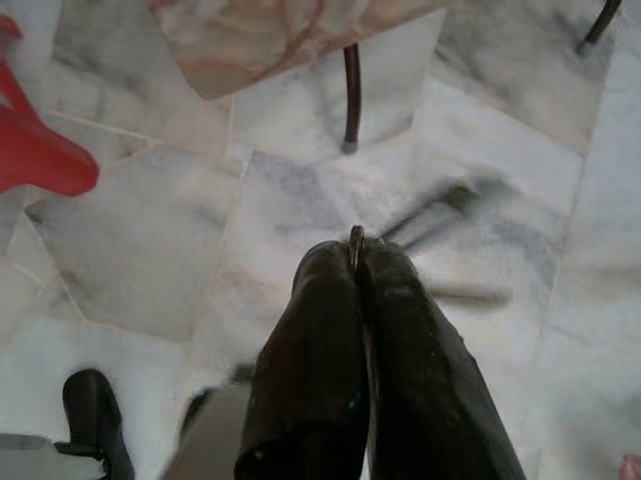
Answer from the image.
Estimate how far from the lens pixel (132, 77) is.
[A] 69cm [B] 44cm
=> A
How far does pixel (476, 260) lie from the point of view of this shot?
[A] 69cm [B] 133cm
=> A
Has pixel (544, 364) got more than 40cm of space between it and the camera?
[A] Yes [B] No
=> A
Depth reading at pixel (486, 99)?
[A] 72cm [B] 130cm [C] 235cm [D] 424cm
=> A
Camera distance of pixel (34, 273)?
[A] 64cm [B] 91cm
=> A
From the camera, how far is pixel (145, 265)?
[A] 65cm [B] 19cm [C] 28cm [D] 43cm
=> A
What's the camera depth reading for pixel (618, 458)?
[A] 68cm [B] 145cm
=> A
